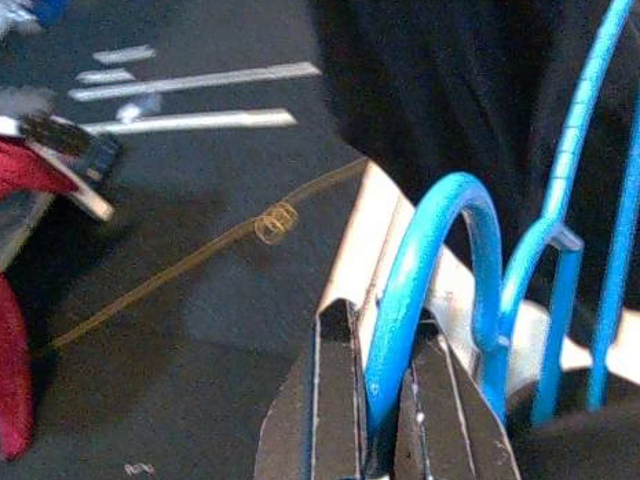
checking depth order, the spot at pixel <493, 431> or the spot at pixel <346, 260> nearer the camera? -> spot at pixel <493, 431>
Please compare the spot at pixel <39, 146> and the spot at pixel <410, 479> and say which is nearer to the camera. -> spot at pixel <410, 479>
What is the distance between the camera and the spot at pixel <421, 282>? [cm] Leave out the unit. -> 8.1
What depth does the camera see the spot at pixel <50, 191> at? [cm] Leave out the unit. -> 121.5
Distance of the spot at pixel <315, 369> from camera < 14cm? Answer yes or no. -> Yes
